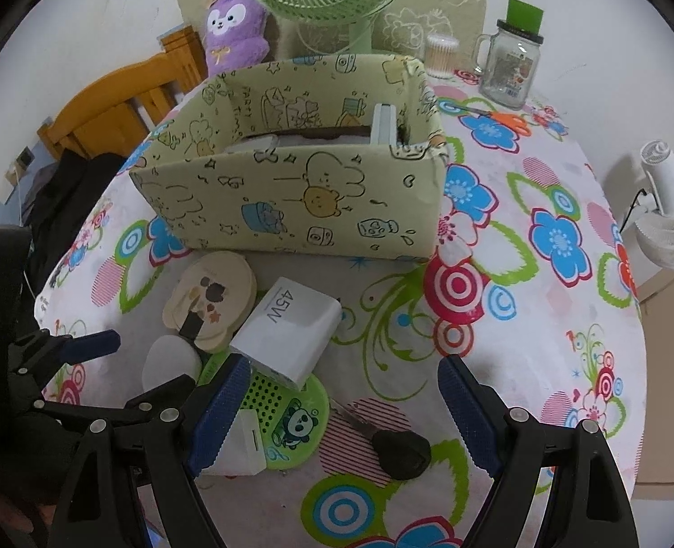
the black key at (x=397, y=451) or pixel (x=543, y=206) in front: The black key at (x=397, y=451)
line length pixel (x=295, y=73) to the black key at (x=397, y=451): 12 inches
pixel (x=400, y=63) range from camera: 7 inches
pixel (x=532, y=269) observed depth: 7 inches
pixel (x=520, y=95) distance from pixel (x=114, y=366): 23 inches
pixel (x=410, y=204) to pixel (x=543, y=206) dist: 7 inches
